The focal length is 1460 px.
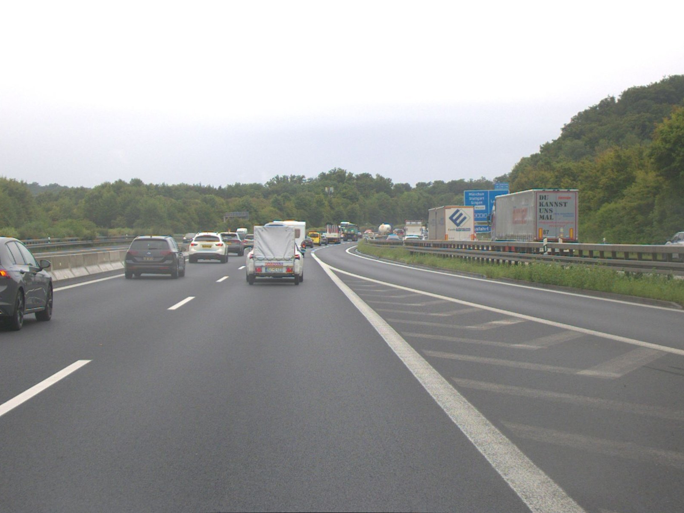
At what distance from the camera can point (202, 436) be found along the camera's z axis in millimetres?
10755

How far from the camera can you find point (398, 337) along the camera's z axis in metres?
21.6

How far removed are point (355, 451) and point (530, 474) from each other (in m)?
1.43

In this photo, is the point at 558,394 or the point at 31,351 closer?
the point at 558,394

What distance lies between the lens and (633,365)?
56.4 ft

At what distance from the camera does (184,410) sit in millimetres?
12720

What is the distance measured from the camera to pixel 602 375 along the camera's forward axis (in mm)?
16121

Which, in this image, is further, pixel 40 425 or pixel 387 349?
pixel 387 349

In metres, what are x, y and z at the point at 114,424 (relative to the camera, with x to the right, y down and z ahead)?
(-1.82, 1.34, 11.70)

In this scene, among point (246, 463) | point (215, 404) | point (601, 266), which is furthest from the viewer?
point (601, 266)

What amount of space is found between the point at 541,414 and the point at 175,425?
10.3ft

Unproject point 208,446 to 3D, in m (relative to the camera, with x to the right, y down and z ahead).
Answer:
(-0.95, 1.34, 10.42)

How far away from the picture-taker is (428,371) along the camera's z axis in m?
16.3

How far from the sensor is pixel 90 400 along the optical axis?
13.2 m

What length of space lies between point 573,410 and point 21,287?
1114cm

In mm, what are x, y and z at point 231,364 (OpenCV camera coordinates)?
(-1300, 1256, 17217)

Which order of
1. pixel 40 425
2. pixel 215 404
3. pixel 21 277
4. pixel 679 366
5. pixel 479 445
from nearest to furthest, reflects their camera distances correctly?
pixel 479 445 < pixel 40 425 < pixel 215 404 < pixel 679 366 < pixel 21 277

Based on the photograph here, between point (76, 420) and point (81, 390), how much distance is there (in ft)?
7.98

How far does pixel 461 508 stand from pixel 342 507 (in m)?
0.66

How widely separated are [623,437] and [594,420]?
931 millimetres

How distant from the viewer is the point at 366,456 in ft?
33.0

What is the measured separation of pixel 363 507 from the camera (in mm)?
8212

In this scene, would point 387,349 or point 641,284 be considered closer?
point 387,349
